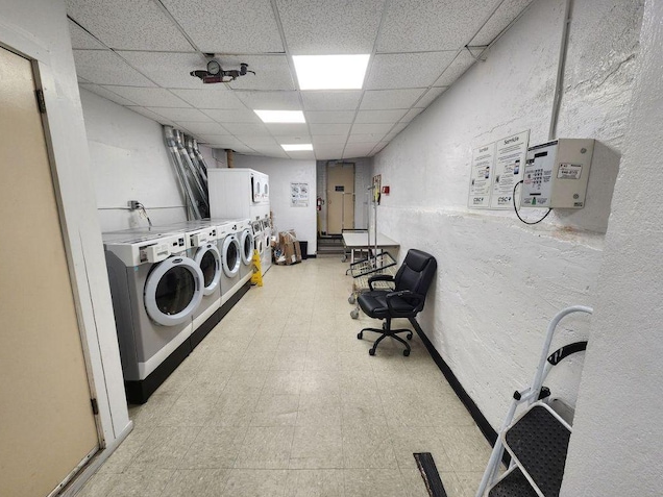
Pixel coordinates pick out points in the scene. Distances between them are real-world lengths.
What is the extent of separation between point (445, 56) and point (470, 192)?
896mm

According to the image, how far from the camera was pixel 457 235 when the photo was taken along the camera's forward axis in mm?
1987

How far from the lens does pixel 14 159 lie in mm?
1031

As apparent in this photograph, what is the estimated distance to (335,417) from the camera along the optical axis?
170 cm

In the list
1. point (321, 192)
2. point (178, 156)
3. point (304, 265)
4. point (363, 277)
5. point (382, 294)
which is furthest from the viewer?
point (321, 192)

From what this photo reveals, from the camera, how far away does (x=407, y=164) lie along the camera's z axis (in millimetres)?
3433

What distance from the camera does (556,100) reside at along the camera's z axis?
1142 mm

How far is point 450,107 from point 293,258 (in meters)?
4.23

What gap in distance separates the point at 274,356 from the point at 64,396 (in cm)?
139

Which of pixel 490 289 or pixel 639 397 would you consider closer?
pixel 639 397

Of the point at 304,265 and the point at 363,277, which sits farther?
the point at 304,265

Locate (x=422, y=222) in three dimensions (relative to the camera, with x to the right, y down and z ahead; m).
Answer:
(0.97, -0.27, 2.74)

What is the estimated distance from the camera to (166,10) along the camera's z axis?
132 cm

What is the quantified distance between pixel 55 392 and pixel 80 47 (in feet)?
6.53

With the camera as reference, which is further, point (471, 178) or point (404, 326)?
point (404, 326)

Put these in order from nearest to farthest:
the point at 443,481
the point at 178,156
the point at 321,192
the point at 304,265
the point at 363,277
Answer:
the point at 443,481, the point at 178,156, the point at 363,277, the point at 304,265, the point at 321,192

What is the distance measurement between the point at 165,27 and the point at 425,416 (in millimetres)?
2820

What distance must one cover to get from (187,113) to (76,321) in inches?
96.0

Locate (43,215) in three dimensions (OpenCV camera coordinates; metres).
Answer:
(-1.27, -0.15, 1.14)

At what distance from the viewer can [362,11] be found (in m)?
1.32

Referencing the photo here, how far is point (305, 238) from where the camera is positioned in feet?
20.6

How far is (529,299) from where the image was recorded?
1.26m

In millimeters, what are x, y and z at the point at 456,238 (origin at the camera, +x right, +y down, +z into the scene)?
(965, -80, 2007)
